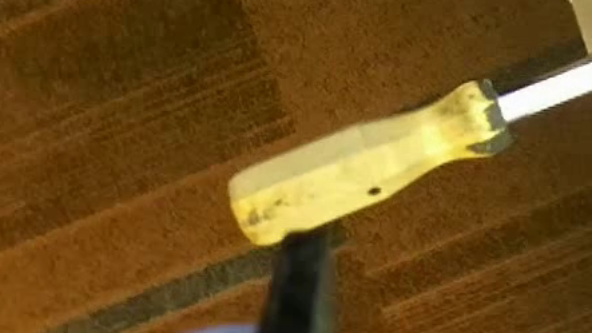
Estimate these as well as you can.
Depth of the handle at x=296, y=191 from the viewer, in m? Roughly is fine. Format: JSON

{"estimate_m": 0.40}

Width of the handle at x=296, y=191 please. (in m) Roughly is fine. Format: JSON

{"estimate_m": 0.03}

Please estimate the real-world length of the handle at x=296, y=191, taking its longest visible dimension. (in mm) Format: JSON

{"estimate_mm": 117}

